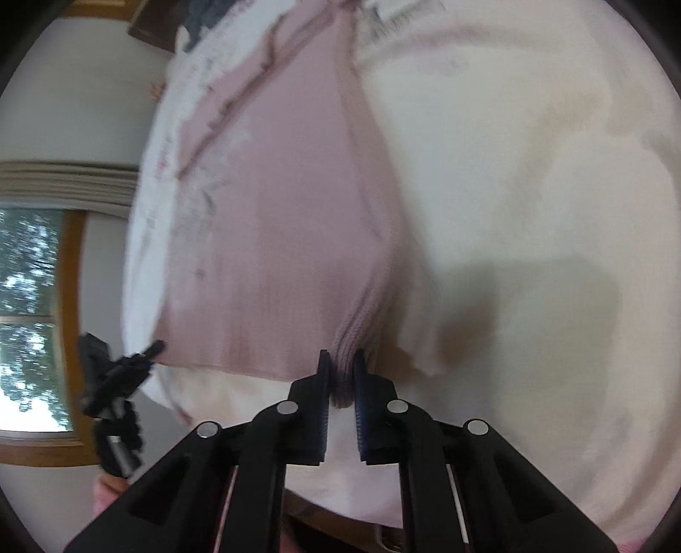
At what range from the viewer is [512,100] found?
0.079 metres

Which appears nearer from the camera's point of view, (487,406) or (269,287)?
(487,406)

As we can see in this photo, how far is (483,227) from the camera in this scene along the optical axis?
0.317 feet

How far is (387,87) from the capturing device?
0.398 ft

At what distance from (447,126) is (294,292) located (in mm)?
136

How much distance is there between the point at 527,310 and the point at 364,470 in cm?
14.3

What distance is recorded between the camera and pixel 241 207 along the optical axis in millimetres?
226

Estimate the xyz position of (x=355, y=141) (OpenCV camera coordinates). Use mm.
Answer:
(8, -88, 137)

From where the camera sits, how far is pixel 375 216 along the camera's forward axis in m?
0.130

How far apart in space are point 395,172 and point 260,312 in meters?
0.141

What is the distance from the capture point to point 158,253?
43.5 cm

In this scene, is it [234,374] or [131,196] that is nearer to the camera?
[234,374]

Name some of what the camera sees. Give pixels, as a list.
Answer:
- window (30,314)

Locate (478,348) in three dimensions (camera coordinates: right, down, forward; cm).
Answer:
(6.1, 2.6, 10.3)

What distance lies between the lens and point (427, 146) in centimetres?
10.9

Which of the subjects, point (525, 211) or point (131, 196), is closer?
point (525, 211)

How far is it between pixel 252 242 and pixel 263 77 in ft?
0.726

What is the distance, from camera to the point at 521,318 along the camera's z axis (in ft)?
0.296
